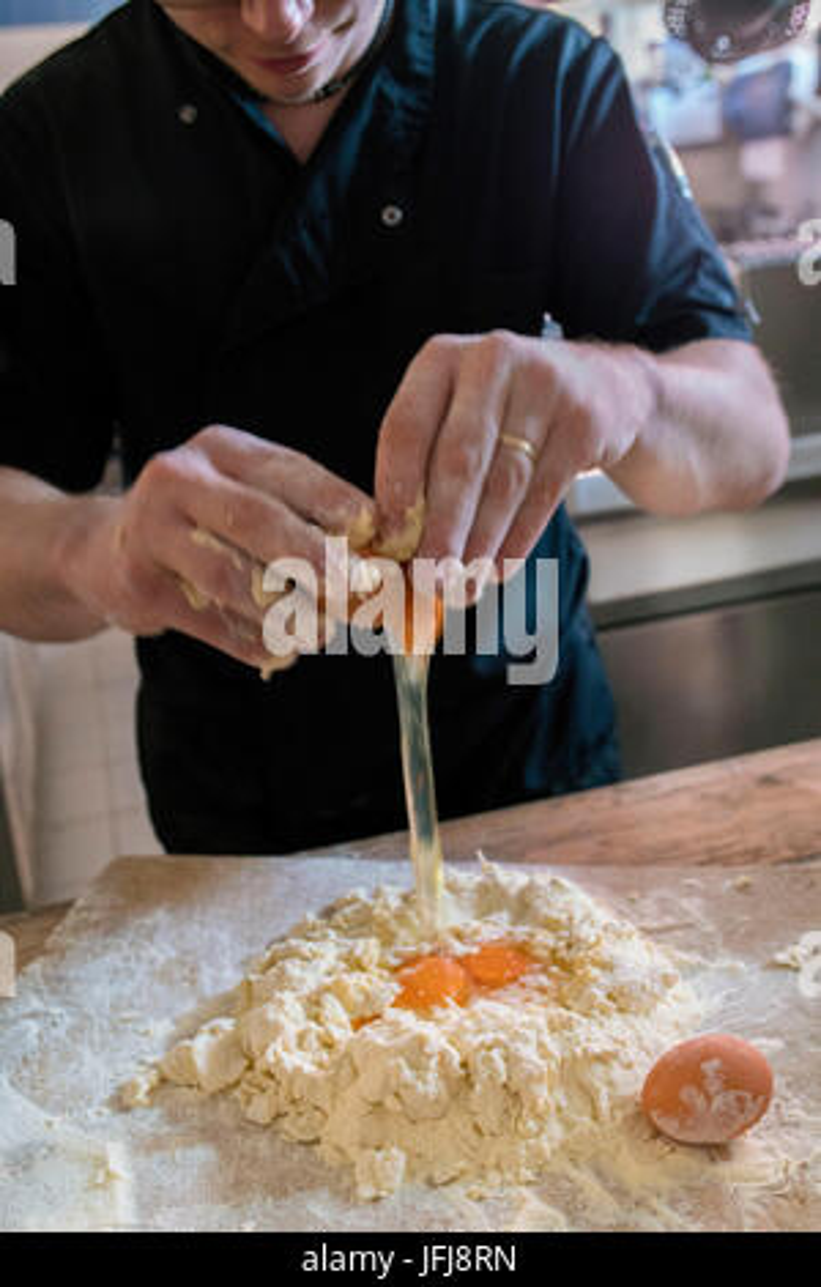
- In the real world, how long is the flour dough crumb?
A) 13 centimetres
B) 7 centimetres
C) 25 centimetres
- C)
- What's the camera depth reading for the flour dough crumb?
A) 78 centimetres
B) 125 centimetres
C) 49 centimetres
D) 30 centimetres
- A)
